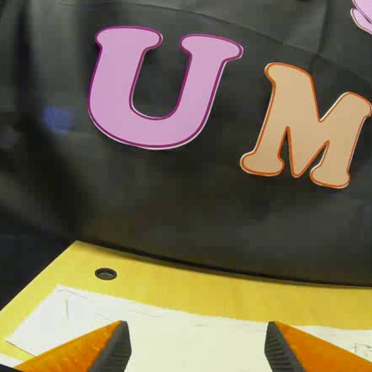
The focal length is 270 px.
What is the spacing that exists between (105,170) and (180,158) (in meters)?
0.17

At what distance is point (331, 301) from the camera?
0.55 metres

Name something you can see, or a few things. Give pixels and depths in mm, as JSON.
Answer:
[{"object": "table", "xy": [202, 291], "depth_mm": 541}]

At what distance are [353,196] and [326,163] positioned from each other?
11.8cm

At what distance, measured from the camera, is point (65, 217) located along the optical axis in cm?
62.4

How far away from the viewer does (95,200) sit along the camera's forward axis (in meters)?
0.60

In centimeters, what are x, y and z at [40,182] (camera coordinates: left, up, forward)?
(35.8, 1.7, 59.4)

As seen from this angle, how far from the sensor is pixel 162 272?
0.61 meters

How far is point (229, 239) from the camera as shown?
613 mm

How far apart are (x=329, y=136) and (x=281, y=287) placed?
436 mm

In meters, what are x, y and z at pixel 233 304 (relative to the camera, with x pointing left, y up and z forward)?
(-0.098, -0.279, 0.503)

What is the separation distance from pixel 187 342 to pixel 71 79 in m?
0.62

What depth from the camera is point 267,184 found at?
56.1 cm

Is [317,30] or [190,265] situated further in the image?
[190,265]

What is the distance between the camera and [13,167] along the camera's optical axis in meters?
0.58

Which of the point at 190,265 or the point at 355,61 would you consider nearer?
the point at 355,61

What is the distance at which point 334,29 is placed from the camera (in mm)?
442
